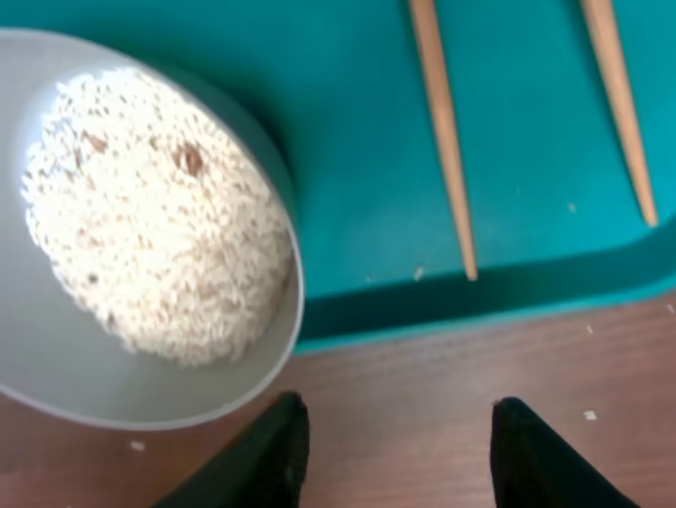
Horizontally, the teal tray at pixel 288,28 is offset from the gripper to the left.
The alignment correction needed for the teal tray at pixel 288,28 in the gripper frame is 3 centimeters left and 6 centimeters up.
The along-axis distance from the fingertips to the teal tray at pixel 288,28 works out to 9 centimeters.
